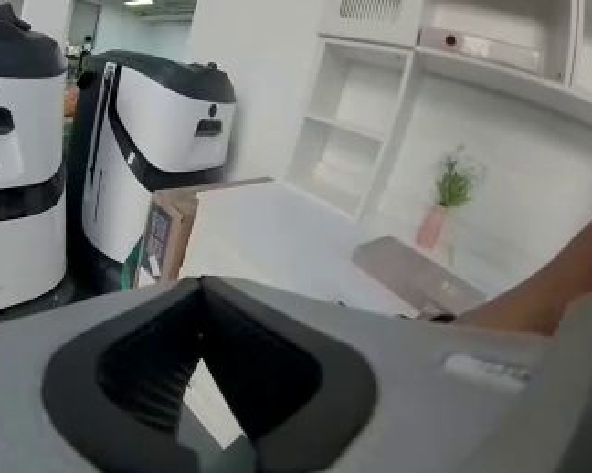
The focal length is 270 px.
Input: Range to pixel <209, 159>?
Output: Roughly 108.7 centimetres
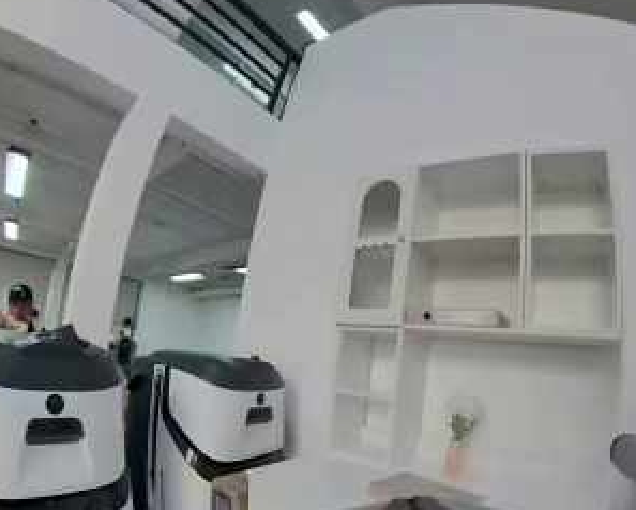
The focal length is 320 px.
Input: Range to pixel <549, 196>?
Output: Roughly 108.9 centimetres
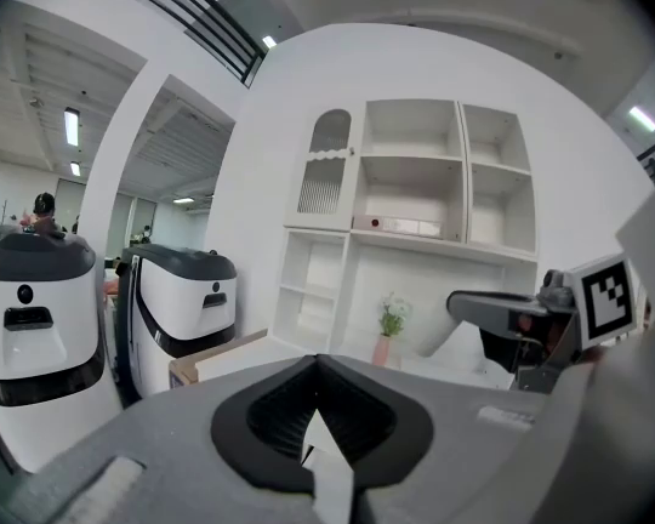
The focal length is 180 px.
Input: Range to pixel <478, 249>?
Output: Roughly 51.4 centimetres
